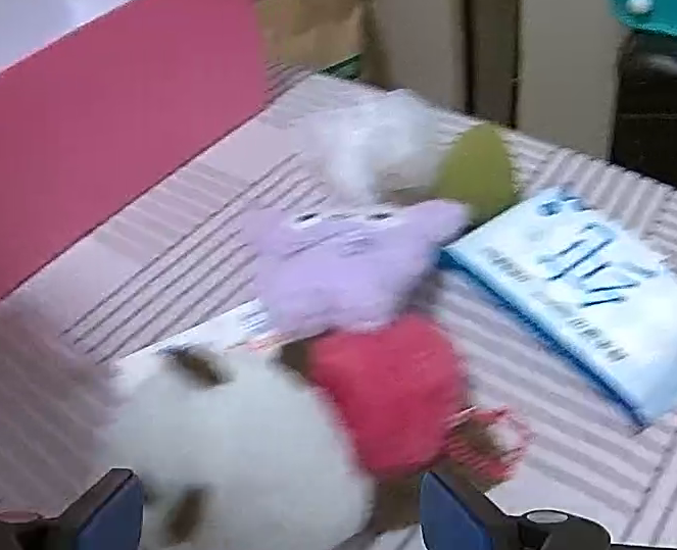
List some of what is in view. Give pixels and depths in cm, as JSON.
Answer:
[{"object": "dog", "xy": [247, 454], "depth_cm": 21.0}]

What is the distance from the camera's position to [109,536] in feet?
0.357

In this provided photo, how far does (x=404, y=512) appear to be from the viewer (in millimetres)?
260

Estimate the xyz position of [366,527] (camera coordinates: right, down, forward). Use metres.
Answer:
(0.010, 0.088, 0.257)

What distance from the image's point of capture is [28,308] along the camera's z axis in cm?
35.8

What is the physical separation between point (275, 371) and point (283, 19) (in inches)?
41.16

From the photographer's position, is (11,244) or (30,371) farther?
(11,244)

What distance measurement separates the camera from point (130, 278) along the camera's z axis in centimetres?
36.9

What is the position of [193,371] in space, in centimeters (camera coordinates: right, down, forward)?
(-4.3, 2.9, 22.2)

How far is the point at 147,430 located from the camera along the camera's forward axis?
21.3 cm

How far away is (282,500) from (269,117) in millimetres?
312

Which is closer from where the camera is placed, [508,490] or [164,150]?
[508,490]

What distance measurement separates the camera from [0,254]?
1.163 ft

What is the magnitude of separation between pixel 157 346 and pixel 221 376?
0.094m

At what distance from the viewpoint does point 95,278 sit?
0.371 metres

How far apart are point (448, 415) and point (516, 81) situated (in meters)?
1.042

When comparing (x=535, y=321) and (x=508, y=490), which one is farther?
(x=535, y=321)

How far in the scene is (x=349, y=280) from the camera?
0.282m
